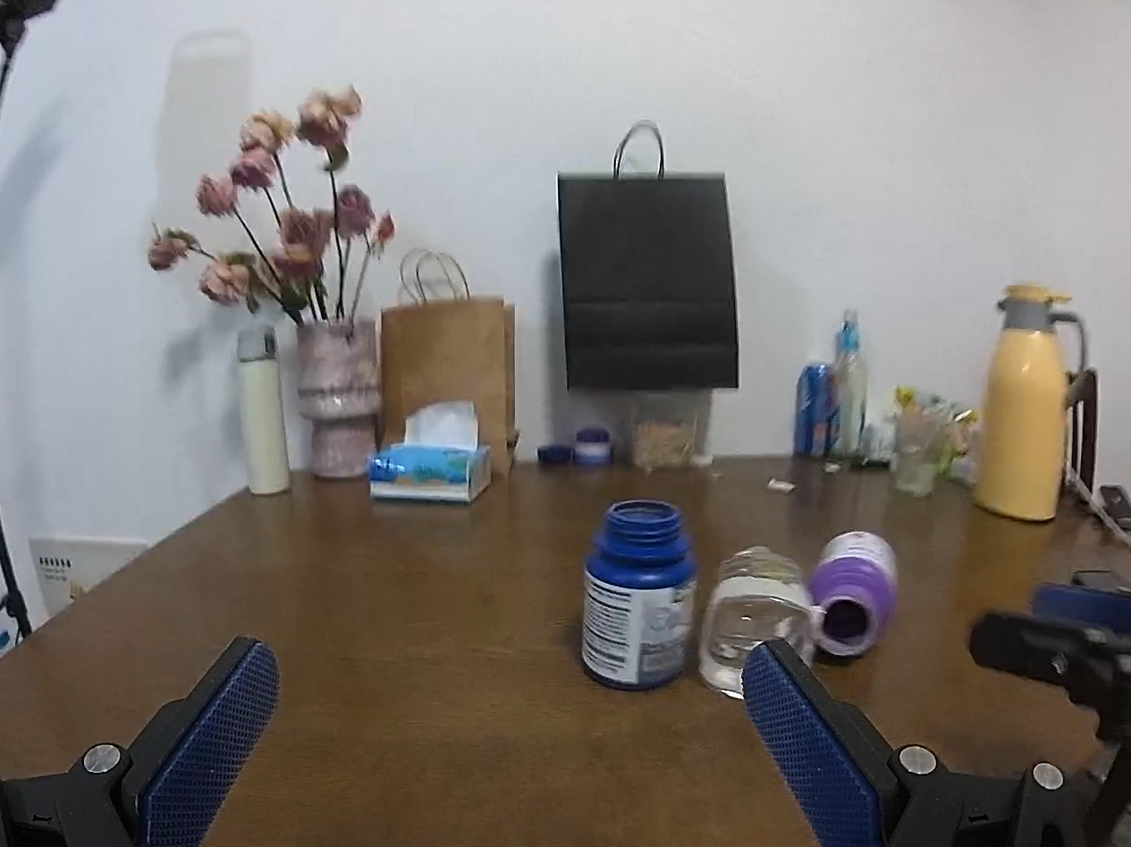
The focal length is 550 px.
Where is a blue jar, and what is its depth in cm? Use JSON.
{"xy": [638, 584], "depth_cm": 27.1}
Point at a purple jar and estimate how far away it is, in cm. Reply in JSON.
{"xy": [852, 584], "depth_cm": 28.2}
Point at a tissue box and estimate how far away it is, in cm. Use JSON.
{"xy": [400, 472], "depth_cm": 66.8}
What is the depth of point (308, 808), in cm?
20.3
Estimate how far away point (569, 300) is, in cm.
73.7
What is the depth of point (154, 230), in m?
0.80
